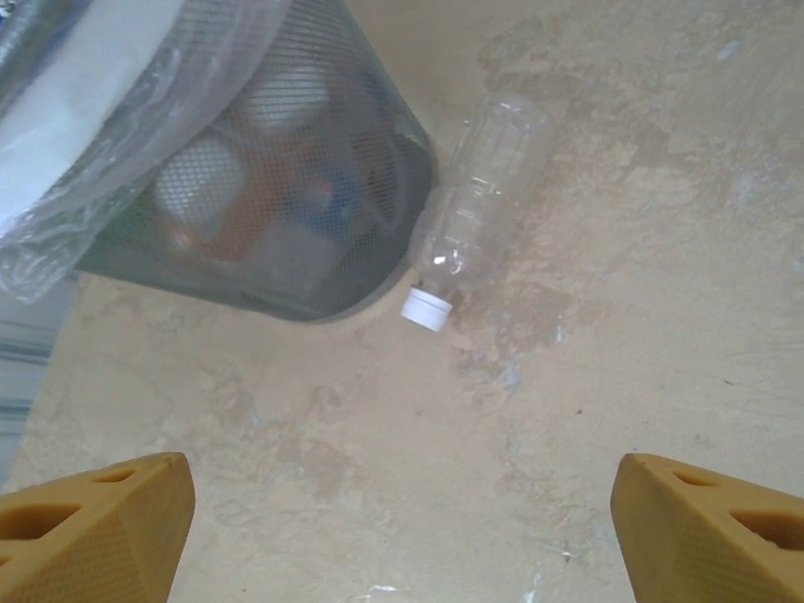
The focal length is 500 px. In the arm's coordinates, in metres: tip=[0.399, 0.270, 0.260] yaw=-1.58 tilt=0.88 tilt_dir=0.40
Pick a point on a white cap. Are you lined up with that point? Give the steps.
White cap: at (427, 309)
Going straight down, the gripper lands at: (576, 468)
Error right in the picture ≈ -0.078 m
Error up in the picture ≈ 0.098 m
Picture right, in the arm's axes = (cos(yaw), sin(yaw)) = (cos(-1.58), sin(-1.58)) = (-0.009, -1.000)
Picture up, in the arm's axes = (-sin(yaw), cos(yaw)) = (1.000, -0.009)
Move = error right × picture right + error up × picture up = -0.078 × (-0.009, -1.000) + 0.098 × (1.000, -0.009) = (0.099, 0.077) m
Target = tip + move = (0.399, 0.270) + (0.099, 0.077) = (0.498, 0.347) m
Length of the move = √(0.099² + 0.077²) = 0.125 m
Lined up (within 0.02 m)? 0.125 ≥ 0.02, so no
